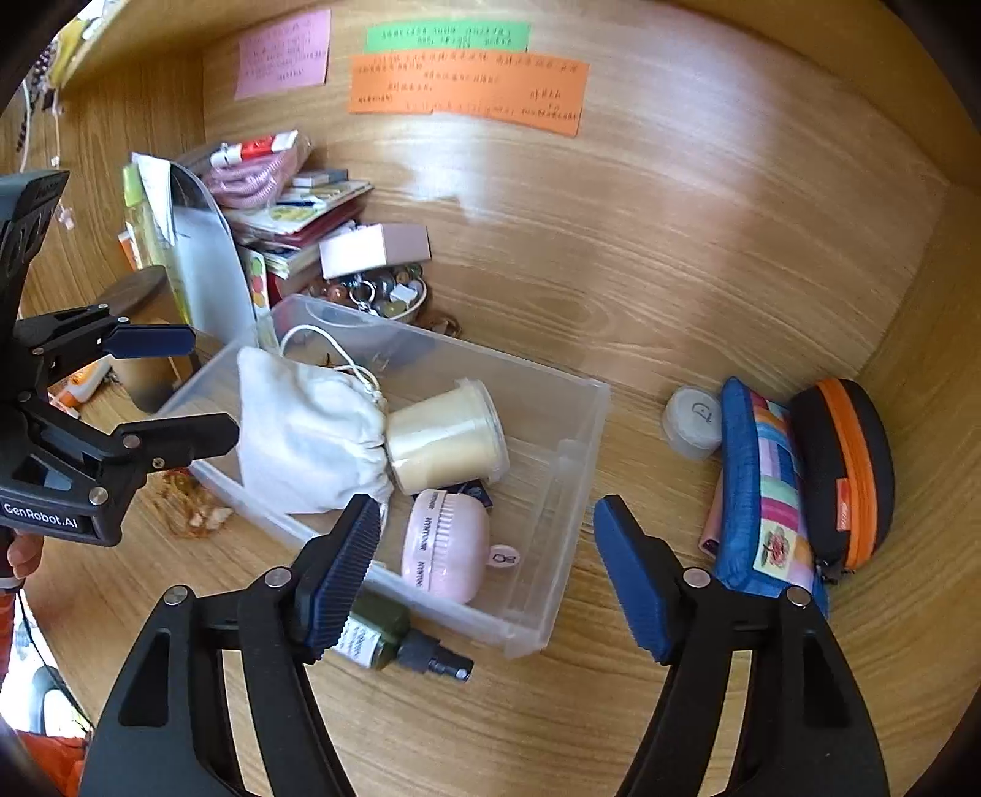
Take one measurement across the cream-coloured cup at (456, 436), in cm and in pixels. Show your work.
Actual span ≈ 6.6 cm
Opposite edges: (388, 454), (501, 425)
Span in pixels = √((501 - 388)² + (454 - 425)²) = 117 px
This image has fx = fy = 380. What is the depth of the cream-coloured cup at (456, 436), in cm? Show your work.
Depth = focal length × actual span / span in pixels = 380 × 6.6 / 117 = 21.4 cm
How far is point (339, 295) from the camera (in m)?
0.294
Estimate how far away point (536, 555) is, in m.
0.230
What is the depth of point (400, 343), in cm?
26.7
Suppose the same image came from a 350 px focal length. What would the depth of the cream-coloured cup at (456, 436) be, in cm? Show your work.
Depth = focal length × actual span / span in pixels = 350 × 6.6 / 117 = 19.7 cm
